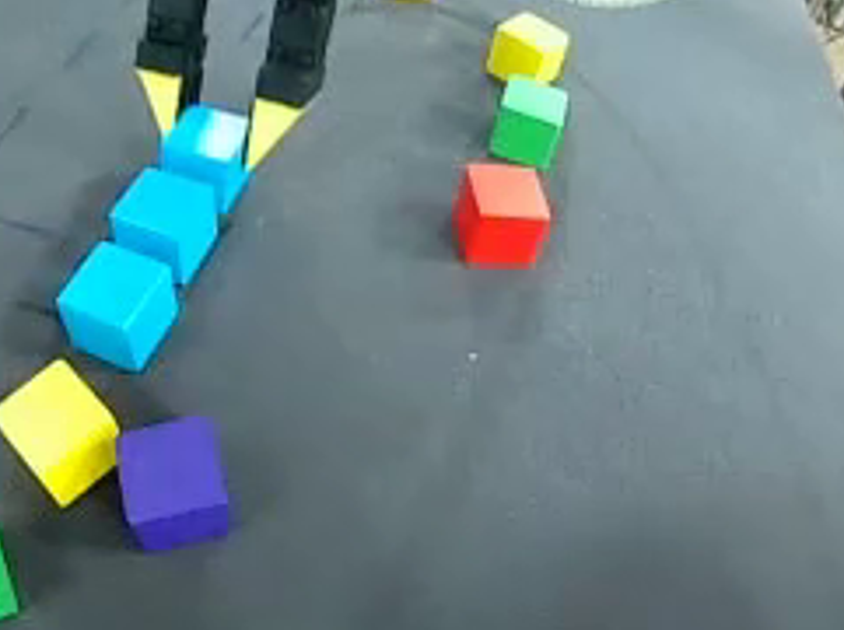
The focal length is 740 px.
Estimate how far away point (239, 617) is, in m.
0.224
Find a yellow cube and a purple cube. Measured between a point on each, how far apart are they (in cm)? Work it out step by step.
Yellow cube: pixel (61, 432), depth ≈ 21.9 cm
Purple cube: pixel (169, 467), depth ≈ 21.6 cm
Difference in the image plane ≈ 3.7 cm
Depth difference = 21.9 - 21.6 = 0.3 cm
Total distance = sqrt(difference in the image plane^2 + depth difference^2) = sqrt(3.7^2 + 0.3^2) = 3.7 cm
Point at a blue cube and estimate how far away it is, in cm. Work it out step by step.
Location: (117, 309)
Opposite edges: (88, 351), (150, 258)
Size in pixels = sqrt((150 - 88)^2 + (351 - 258)^2) = 112 px
Actual size ≈ 4.0 cm
Depth = focal length * actual size / size in pixels = 740 * 4.0 / 112 = 26.4 cm
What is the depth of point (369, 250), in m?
0.298
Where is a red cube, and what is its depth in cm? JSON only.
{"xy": [499, 208], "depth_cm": 27.4}
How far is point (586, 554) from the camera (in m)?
0.239
